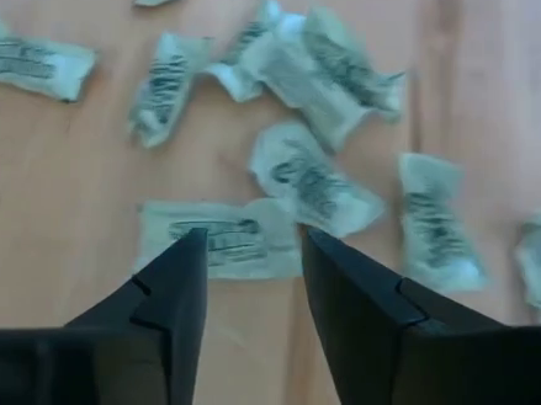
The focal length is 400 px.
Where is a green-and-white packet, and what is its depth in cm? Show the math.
Location: (254, 236)
Opposite edges: (218, 203), (218, 277)
Size in pixels = 277 - 203 = 74 px
Actual size ~ 2.7 cm
Depth = focal length * actual size / size in pixels = 400 * 2.7 / 74 = 14.6 cm
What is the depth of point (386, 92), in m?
0.166
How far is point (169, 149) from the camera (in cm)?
16.4
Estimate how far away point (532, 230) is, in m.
0.153
